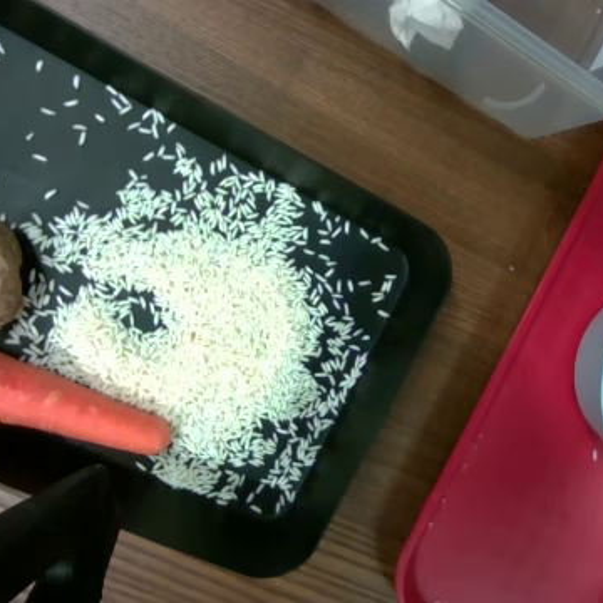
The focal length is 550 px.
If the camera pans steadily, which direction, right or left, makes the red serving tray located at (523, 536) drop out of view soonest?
left

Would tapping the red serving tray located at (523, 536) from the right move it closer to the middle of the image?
yes

